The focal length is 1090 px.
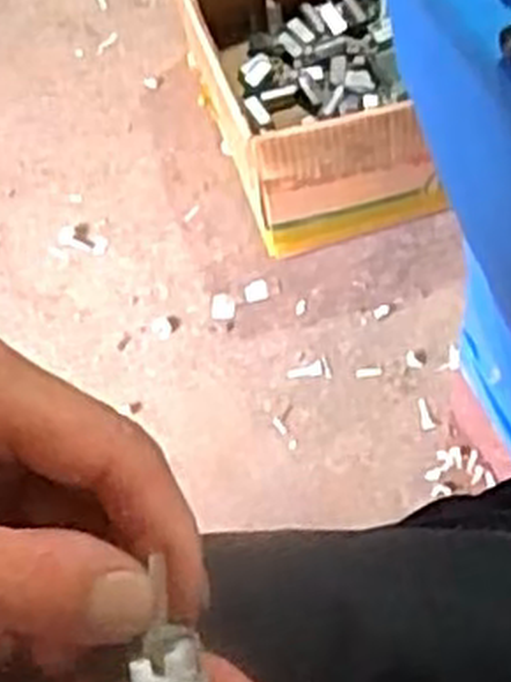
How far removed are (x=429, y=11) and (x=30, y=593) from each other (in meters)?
0.25

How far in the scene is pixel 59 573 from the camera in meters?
0.27

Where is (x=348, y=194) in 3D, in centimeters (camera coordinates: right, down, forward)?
(8.5, -13.3, 98.5)

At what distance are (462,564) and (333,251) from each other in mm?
723

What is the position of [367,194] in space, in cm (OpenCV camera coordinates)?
(10.3, -13.5, 99.5)

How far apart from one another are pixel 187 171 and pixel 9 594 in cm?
89.0

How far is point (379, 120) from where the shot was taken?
88.6 centimetres

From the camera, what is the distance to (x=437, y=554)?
1.174 ft

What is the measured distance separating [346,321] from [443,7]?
65.3 cm

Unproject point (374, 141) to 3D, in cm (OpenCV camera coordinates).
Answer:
(10.0, -16.7, 90.3)

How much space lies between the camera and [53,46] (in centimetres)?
120.6

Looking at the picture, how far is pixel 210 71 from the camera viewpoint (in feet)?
3.13

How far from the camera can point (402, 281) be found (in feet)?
3.41

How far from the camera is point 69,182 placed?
1.13 metres

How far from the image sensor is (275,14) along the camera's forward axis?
3.778 ft

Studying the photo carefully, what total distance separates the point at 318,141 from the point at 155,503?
64.8cm

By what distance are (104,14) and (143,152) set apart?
183mm

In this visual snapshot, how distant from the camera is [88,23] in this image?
1.21 metres
